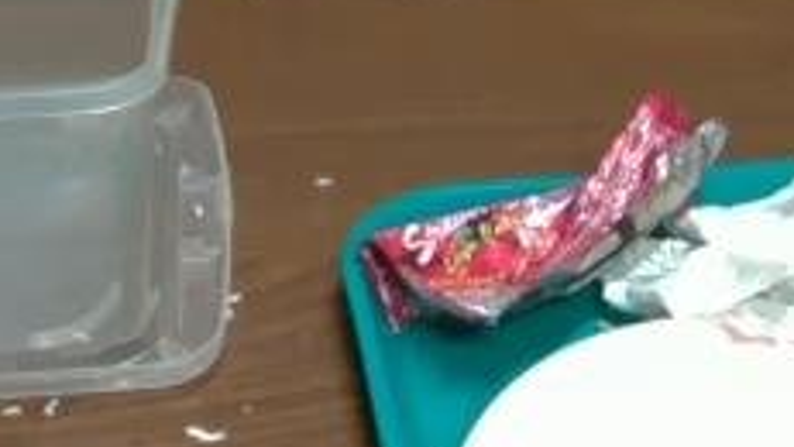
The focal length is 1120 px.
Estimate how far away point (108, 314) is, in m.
0.372
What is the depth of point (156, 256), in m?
0.399
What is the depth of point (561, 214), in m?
0.370
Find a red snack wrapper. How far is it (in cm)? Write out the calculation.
Position in the image: (465, 266)
Edge pixels: (385, 308), (722, 137)
Apparent span = √((722 - 385)² + (308 - 137)²) = 378 px
Real span ≈ 13.3 cm
Distance = focal length × real span / apparent span = 1120 × 13.3 / 378 = 39.4 cm
